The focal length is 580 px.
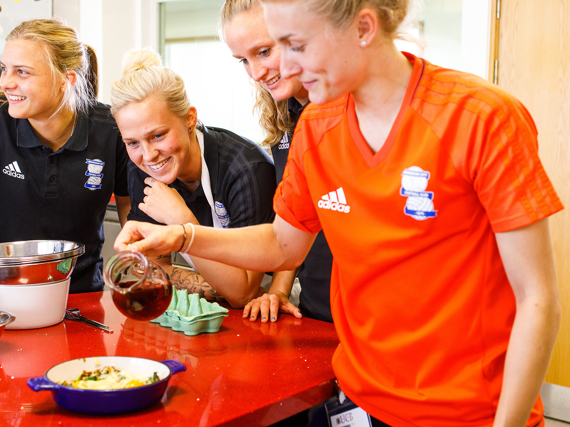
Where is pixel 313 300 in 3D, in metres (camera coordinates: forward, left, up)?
(1.62, -0.08, -0.24)

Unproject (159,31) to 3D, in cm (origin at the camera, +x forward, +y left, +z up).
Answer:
(482, 103, 150)

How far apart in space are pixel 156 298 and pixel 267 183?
69 centimetres

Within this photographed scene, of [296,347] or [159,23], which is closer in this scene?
[296,347]

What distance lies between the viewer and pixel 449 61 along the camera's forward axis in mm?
3989

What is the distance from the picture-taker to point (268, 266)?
4.14 feet

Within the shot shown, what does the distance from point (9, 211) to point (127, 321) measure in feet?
2.28

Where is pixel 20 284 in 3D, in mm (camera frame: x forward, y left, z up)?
(1360, 606, -162)

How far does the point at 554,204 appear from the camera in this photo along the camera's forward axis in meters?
0.80

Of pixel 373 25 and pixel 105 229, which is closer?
pixel 373 25

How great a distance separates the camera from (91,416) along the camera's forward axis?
0.95m

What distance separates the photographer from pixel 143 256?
41.1 inches

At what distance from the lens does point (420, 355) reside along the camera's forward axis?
97 centimetres

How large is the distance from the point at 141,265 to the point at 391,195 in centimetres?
47

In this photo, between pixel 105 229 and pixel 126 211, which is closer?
pixel 126 211

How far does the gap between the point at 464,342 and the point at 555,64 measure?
2.29 meters

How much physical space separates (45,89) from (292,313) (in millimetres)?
1030

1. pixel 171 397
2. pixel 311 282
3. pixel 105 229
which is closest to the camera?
pixel 171 397

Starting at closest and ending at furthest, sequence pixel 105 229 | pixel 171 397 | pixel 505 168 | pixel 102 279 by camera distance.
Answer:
pixel 505 168 → pixel 171 397 → pixel 102 279 → pixel 105 229

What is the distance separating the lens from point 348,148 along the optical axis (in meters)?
1.01

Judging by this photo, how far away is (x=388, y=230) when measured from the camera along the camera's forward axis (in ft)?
3.10

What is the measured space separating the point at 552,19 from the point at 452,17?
1329mm

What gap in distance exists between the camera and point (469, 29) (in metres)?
3.02
